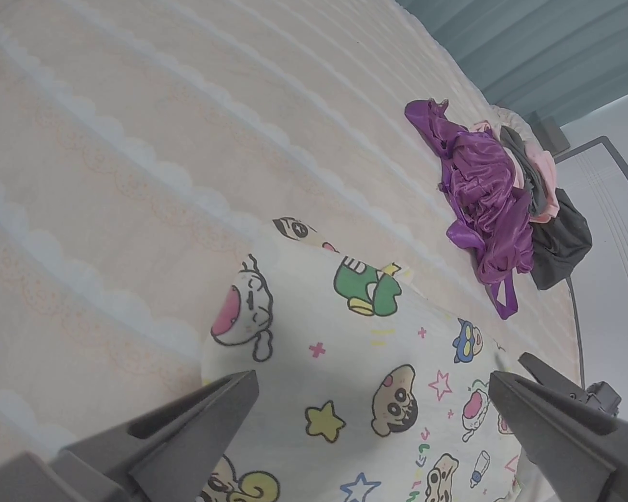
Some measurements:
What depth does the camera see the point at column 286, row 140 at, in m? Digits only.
0.196
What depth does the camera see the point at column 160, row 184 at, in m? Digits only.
0.140
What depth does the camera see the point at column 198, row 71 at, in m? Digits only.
0.174
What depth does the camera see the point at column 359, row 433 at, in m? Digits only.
0.108
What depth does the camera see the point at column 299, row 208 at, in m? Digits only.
0.182
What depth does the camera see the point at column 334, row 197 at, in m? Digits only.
0.201
